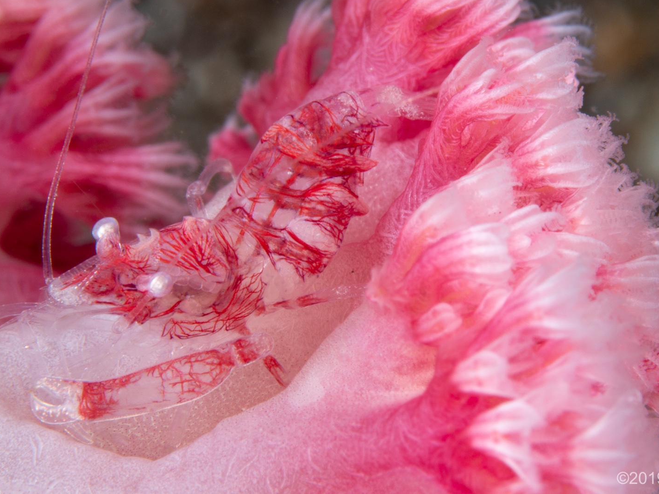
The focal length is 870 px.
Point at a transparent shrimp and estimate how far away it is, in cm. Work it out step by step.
Position in the image: (228, 251)
Edges: (41, 418), (425, 96)
Size in the image = sqrt((425 - 41)^2 + (418 - 96)^2) = 501 px
True size ≈ 1.8 cm
Distance from the camera = focal length * true size / size in the image = 870 * 1.8 / 501 = 3.1 cm
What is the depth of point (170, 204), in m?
0.045
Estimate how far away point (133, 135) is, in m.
0.045
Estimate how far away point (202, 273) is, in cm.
3.0
